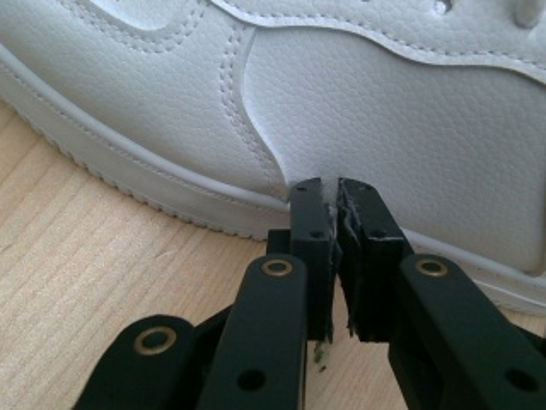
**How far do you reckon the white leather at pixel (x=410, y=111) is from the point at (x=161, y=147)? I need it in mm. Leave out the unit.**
72

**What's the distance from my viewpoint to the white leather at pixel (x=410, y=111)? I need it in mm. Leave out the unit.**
88

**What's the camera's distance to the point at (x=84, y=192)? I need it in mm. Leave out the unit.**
125

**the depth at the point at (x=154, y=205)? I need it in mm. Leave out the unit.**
128

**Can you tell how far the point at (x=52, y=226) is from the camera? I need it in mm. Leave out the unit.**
119

